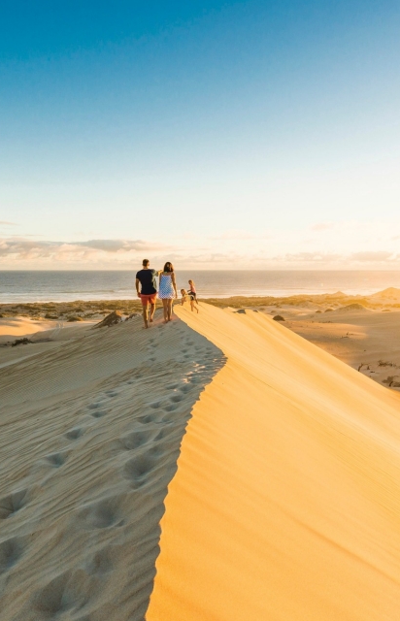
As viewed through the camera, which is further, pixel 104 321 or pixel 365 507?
pixel 104 321

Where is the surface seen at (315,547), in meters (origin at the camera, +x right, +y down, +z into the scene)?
(0.59, 1.21, 2.52)

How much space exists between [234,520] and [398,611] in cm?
84

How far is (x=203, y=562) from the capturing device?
2047 millimetres

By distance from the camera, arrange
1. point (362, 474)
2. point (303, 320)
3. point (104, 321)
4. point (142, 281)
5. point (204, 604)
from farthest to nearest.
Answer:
point (303, 320) > point (104, 321) > point (142, 281) > point (362, 474) > point (204, 604)

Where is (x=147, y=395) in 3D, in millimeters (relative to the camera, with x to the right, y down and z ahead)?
(-523, 849, 4934)

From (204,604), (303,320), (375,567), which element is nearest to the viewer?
(204,604)

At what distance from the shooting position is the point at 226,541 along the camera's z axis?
2.27 m

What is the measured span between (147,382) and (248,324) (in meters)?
8.16

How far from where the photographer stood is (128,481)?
109 inches

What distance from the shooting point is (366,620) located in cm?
208

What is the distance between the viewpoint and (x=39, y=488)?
10.4 feet

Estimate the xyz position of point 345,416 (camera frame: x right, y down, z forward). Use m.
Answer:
(2.03, 1.49, 6.86)

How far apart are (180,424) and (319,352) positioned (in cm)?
1007

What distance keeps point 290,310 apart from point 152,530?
30.6m

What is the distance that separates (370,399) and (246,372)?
4256 millimetres

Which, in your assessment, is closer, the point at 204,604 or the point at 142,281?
the point at 204,604

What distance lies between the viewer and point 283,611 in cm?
194

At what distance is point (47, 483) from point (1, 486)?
17.3 inches

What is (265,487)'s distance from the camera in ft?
9.86

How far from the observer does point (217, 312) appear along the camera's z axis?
14278 millimetres

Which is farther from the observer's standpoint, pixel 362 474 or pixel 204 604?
pixel 362 474

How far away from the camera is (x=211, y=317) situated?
12902 mm
